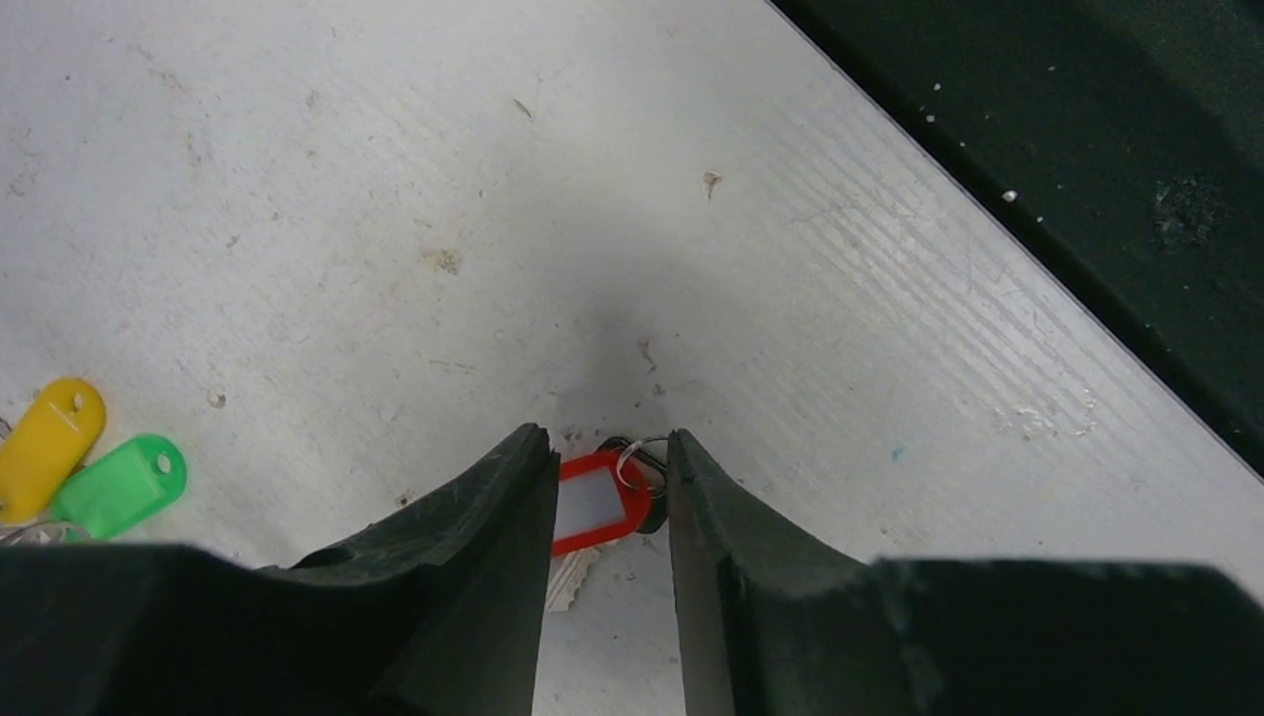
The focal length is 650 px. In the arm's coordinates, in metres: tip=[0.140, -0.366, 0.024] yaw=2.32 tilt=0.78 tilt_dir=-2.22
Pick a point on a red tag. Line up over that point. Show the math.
Red tag: at (602, 507)
Spot straight below the gripper: (618, 425)
Offset right in the picture ≈ -0.003 m
Offset up in the picture ≈ -0.021 m
Picture right, in the arm's axes = (cos(yaw), sin(yaw)) = (cos(2.32), sin(2.32)) = (-0.681, 0.732)
Picture up, in the arm's axes = (-sin(yaw), cos(yaw)) = (-0.732, -0.681)
Move = offset right * picture right + offset up * picture up = -0.003 * (-0.681, 0.732) + (-0.021) * (-0.732, -0.681) = (0.017, 0.012) m
Target = tip + move = (0.140, -0.366) + (0.017, 0.012) = (0.157, -0.354) m
Distance to move = sqrt(0.017^2 + 0.012^2) = 0.021 m
Lined up before moving (within 0.02 m)? 0.021 >= 0.02, so no
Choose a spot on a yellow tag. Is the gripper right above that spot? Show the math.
Yellow tag: at (49, 440)
Spot straight below the gripper: (618, 425)
Offset right in the picture ≈ -0.168 m
Offset up in the picture ≈ -0.010 m
Picture right, in the arm's axes = (cos(yaw), sin(yaw)) = (cos(2.32), sin(2.32)) = (-0.681, 0.732)
Picture up, in the arm's axes = (-sin(yaw), cos(yaw)) = (-0.732, -0.681)
Move = offset right * picture right + offset up * picture up = -0.168 * (-0.681, 0.732) + (-0.010) * (-0.732, -0.681) = (0.122, -0.116) m
Target = tip + move = (0.140, -0.366) + (0.122, -0.116) = (0.262, -0.482) m
Distance to move = sqrt(0.122^2 + (-0.116)^2) = 0.168 m
Lined up (within 0.02 m)? 0.168 >= 0.02, so no
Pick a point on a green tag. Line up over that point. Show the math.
Green tag: at (128, 484)
Spot straight below the gripper: (618, 425)
Offset right in the picture ≈ -0.144 m
Offset up in the picture ≈ -0.023 m
Picture right, in the arm's axes = (cos(yaw), sin(yaw)) = (cos(2.32), sin(2.32)) = (-0.681, 0.732)
Picture up, in the arm's axes = (-sin(yaw), cos(yaw)) = (-0.732, -0.681)
Move = offset right * picture right + offset up * picture up = -0.144 * (-0.681, 0.732) + (-0.023) * (-0.732, -0.681) = (0.115, -0.090) m
Target = tip + move = (0.140, -0.366) + (0.115, -0.090) = (0.255, -0.456) m
Distance to move = sqrt(0.115^2 + (-0.090)^2) = 0.146 m
Lined up before moving (within 0.02 m)? 0.146 >= 0.02, so no
